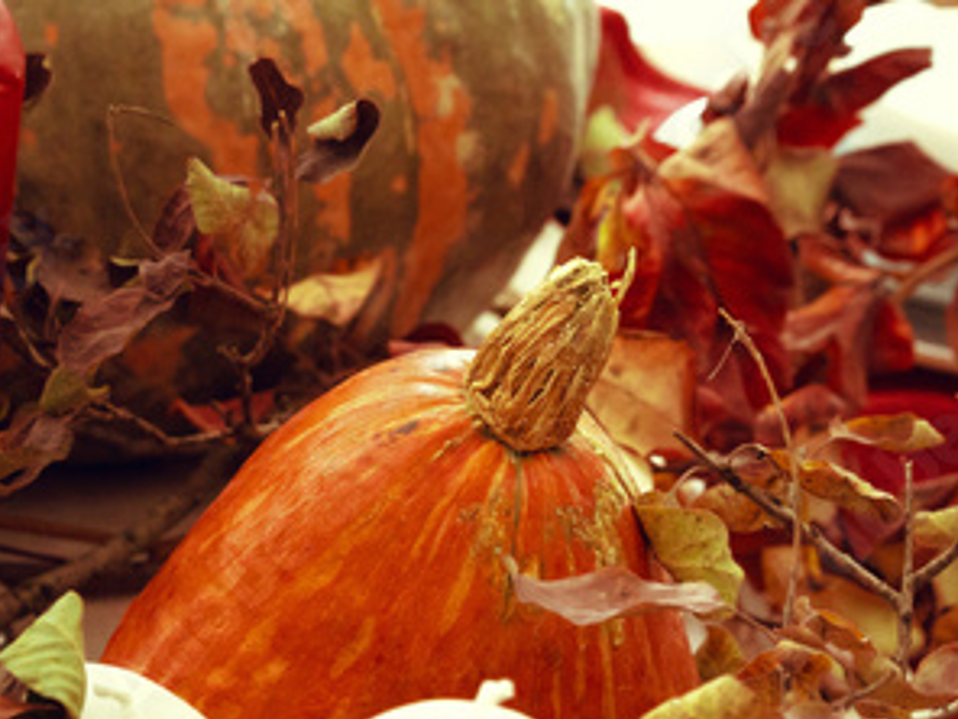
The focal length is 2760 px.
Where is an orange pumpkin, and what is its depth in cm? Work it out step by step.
Position in the image: (422, 568)
Edges: (189, 697), (629, 458)
Span in pixels = sqrt((629 - 189)^2 + (697 - 458)^2) = 501 px
Actual span ≈ 14.7 cm
Distance from the camera = focal length * actual span / span in pixels = 2760 * 14.7 / 501 = 81.0 cm
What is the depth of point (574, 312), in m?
0.79
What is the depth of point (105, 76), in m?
1.05
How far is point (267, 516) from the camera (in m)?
0.83
